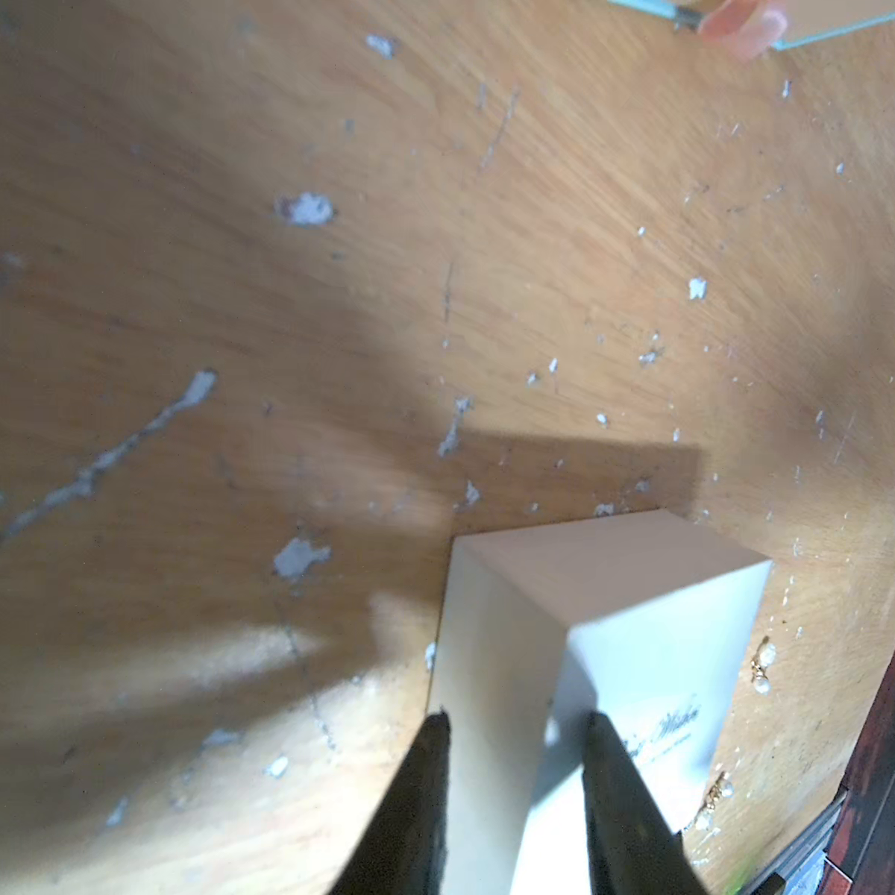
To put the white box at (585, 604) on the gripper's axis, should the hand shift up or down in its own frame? Up
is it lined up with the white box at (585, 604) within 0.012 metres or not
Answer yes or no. No
